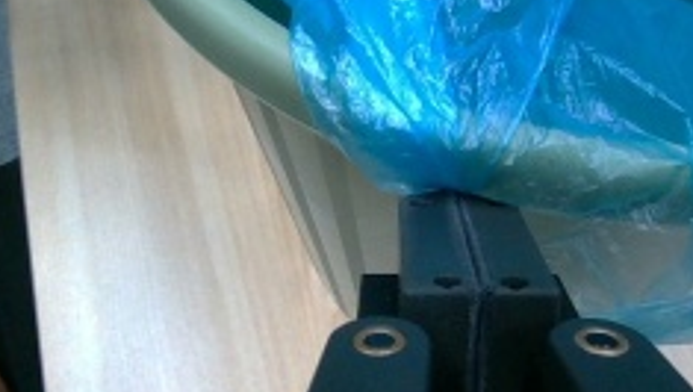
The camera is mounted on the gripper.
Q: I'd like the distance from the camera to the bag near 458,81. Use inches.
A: 3.9 in
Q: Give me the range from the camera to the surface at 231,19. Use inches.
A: 4.3 in
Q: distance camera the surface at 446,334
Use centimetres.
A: 7.7 cm
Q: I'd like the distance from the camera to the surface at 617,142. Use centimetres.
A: 9.3 cm
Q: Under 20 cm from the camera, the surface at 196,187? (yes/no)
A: no
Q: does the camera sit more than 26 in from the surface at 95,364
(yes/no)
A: no
